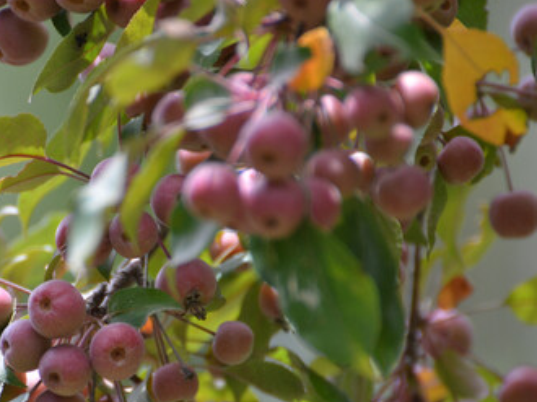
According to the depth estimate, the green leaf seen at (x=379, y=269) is 31.1cm from the camera.
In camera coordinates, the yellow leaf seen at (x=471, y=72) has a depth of 32.4cm.
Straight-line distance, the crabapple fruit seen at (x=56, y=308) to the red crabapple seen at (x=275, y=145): 8.8cm.
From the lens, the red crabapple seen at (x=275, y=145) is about 28.4cm away.
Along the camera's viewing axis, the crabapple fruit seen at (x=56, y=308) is 35.4cm out.
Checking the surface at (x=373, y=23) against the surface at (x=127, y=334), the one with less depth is the surface at (x=373, y=23).
